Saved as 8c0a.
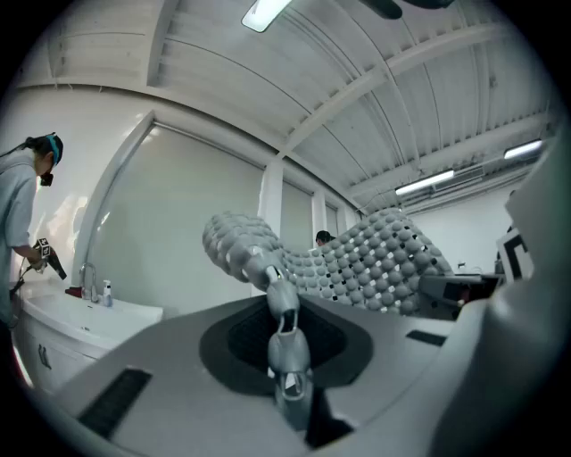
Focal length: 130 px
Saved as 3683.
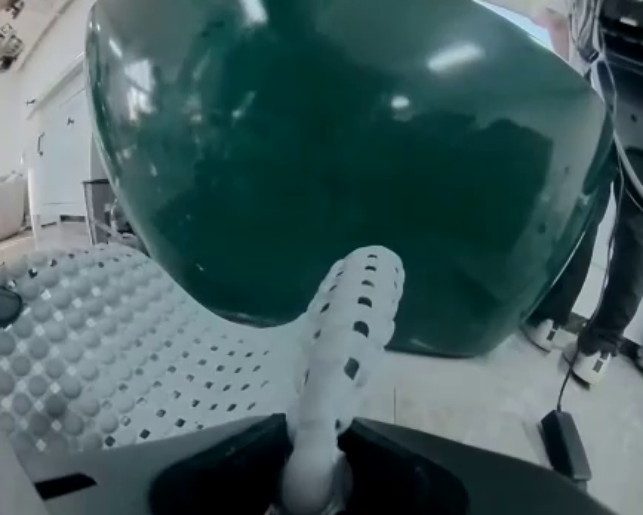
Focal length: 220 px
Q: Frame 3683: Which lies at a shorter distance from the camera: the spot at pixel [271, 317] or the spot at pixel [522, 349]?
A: The spot at pixel [271, 317].
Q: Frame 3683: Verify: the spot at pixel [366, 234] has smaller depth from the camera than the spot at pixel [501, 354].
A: Yes.
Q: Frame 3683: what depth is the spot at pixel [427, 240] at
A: I'd say 10 in.
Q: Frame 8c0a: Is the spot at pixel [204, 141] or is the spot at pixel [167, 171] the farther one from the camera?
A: That's the spot at pixel [204, 141].
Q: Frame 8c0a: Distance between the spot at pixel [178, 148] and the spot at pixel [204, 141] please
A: About 12 in apart.
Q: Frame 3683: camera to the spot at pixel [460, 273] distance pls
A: Roughly 11 in.
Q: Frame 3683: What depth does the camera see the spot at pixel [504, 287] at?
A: Around 11 in.
